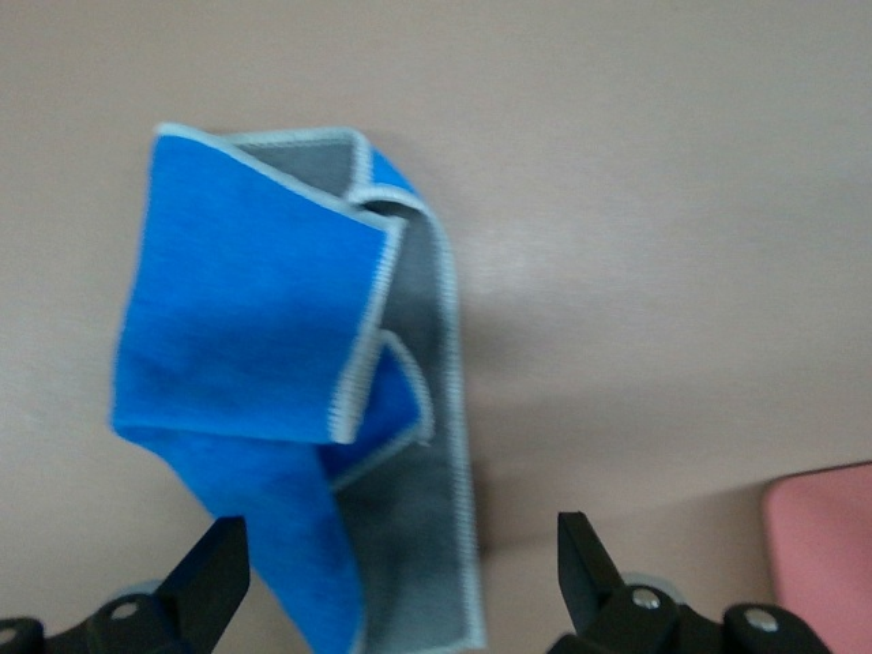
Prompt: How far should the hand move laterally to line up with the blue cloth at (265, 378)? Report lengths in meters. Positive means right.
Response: -0.047

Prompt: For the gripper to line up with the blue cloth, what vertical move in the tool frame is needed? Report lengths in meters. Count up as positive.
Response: 0.042

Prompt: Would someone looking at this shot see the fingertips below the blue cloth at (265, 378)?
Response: yes

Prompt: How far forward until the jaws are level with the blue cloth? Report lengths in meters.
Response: 0.017

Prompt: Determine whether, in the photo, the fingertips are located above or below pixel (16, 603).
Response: above

